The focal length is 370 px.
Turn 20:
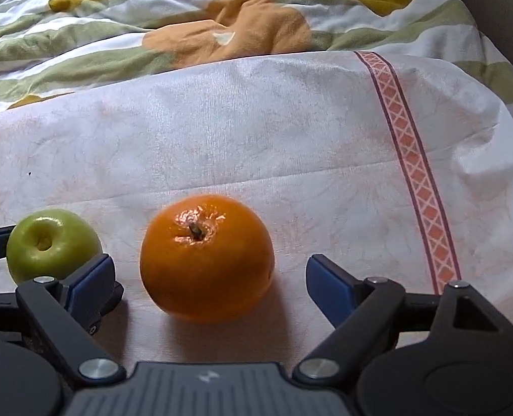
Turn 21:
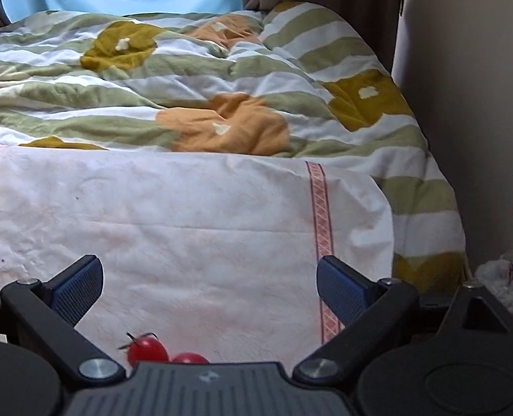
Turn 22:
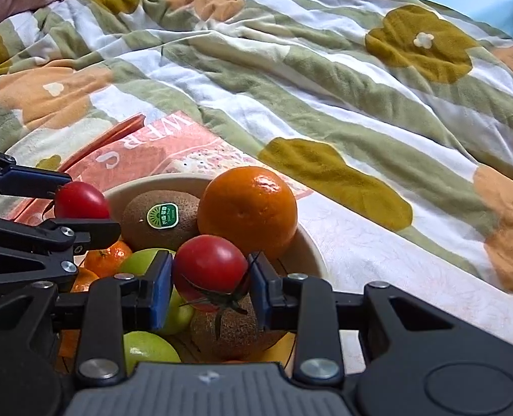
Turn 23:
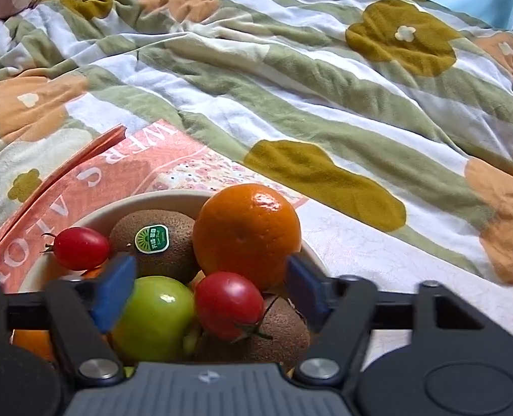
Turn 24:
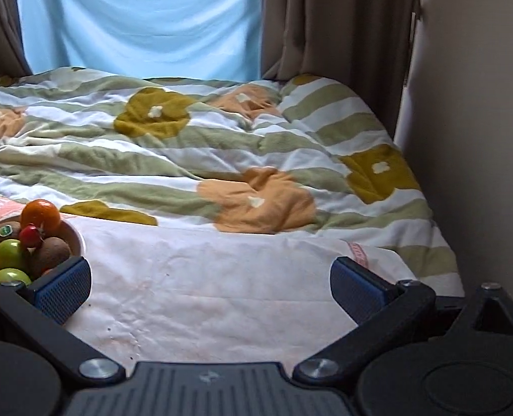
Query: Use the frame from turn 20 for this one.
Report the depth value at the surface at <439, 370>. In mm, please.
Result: 57 mm or so.
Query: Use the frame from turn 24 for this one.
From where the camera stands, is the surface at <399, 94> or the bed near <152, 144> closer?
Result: I'd say the bed near <152, 144>.
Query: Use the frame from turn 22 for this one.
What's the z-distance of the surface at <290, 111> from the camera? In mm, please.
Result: Close to 660 mm.
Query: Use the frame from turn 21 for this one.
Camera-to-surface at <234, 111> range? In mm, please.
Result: Around 821 mm.
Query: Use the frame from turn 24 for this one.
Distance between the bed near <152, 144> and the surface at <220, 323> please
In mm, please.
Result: Somewhere around 708 mm.
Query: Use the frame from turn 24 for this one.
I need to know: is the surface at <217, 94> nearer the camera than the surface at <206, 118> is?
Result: Nope.
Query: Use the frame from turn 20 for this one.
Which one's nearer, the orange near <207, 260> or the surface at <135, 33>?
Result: The orange near <207, 260> is nearer.
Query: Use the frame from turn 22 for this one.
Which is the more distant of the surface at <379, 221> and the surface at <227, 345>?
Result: The surface at <379, 221> lies farther out.
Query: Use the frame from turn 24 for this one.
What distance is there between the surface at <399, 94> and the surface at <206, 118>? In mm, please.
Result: I get 856 mm.
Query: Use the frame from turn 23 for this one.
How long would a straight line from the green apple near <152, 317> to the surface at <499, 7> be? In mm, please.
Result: About 1395 mm.
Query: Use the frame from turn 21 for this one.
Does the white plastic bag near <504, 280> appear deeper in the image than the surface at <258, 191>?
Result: Yep.
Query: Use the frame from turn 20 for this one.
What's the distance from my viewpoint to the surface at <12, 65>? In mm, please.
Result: Around 648 mm.
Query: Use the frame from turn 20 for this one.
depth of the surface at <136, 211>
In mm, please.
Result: The camera is 219 mm from the surface at <136, 211>.
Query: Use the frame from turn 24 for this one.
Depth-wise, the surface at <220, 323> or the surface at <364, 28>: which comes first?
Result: The surface at <220, 323>.
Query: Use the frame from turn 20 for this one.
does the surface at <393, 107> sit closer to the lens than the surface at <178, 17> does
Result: Yep.
